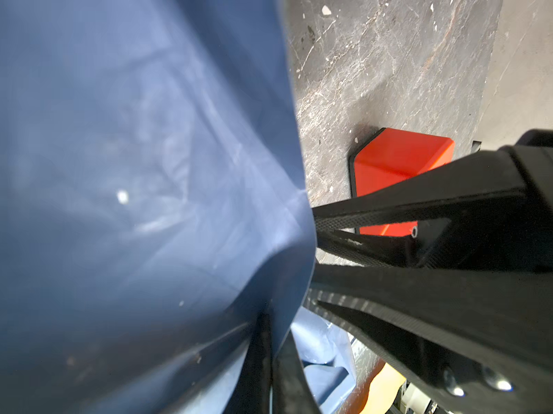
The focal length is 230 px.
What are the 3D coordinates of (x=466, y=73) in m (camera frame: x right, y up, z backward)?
(0.278, 0.184, -0.339)

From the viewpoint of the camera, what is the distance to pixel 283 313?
9.0cm

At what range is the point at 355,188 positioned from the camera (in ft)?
0.77

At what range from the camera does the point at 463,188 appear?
0.08m

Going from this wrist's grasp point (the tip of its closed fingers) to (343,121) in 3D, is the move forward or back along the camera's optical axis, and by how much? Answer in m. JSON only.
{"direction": "forward", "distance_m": 0.097}

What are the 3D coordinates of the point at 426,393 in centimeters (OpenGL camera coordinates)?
(5.3, -6.2, -8.6)

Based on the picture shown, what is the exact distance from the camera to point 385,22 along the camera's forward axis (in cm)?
18.8

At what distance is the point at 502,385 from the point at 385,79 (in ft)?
0.72

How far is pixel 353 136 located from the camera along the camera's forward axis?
210 millimetres

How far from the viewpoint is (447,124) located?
35.1 centimetres

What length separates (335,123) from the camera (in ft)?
0.62

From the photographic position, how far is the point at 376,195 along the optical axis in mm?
90

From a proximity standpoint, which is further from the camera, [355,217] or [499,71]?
[499,71]

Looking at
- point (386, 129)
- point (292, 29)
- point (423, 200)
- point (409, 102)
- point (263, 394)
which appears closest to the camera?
point (263, 394)

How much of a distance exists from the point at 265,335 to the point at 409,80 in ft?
0.89

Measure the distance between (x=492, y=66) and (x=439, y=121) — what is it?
282 mm

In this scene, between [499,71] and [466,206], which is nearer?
[466,206]

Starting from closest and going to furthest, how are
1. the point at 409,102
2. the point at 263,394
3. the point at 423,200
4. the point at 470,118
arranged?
1. the point at 263,394
2. the point at 423,200
3. the point at 409,102
4. the point at 470,118

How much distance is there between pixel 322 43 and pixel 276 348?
16.9 cm

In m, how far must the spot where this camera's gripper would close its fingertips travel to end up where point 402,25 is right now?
0.25

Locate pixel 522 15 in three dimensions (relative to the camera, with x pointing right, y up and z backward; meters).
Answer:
(0.419, 0.306, -0.392)

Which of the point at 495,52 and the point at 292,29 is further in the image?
the point at 495,52

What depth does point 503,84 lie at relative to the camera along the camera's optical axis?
0.47 m

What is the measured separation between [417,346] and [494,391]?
0.86 inches

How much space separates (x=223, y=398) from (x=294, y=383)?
7.1cm

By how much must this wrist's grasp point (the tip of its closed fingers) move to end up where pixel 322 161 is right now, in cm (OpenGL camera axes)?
(4.0, 8.3, -9.6)
